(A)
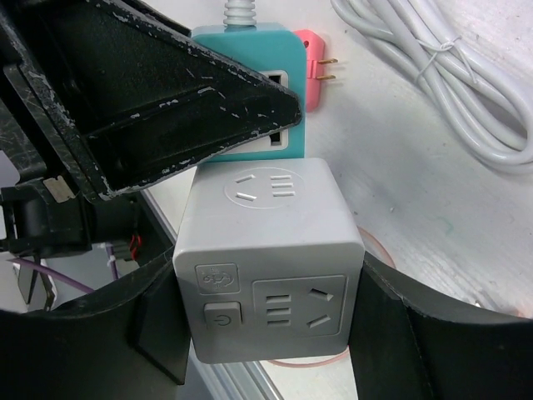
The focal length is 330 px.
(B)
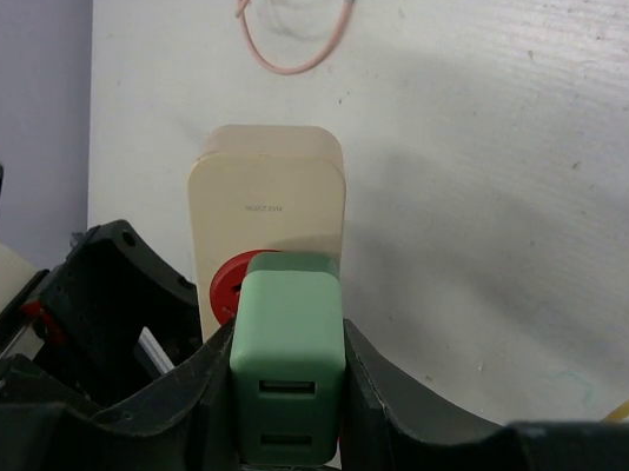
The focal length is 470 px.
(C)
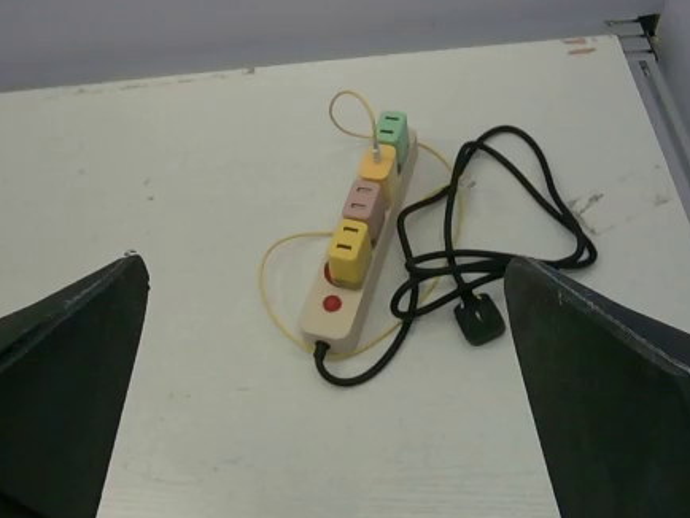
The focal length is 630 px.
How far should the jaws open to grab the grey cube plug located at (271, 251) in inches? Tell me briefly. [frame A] My estimate is 2 inches.
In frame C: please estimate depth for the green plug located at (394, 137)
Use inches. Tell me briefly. 23 inches from the camera.
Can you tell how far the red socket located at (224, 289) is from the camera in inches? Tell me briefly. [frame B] Around 6 inches.
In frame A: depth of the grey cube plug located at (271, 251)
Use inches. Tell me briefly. About 4 inches from the camera.
